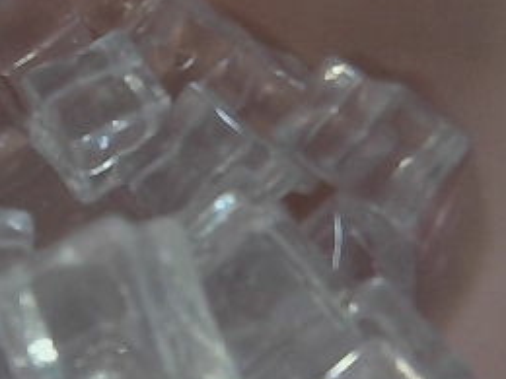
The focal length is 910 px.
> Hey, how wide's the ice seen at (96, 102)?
About 0.030 m
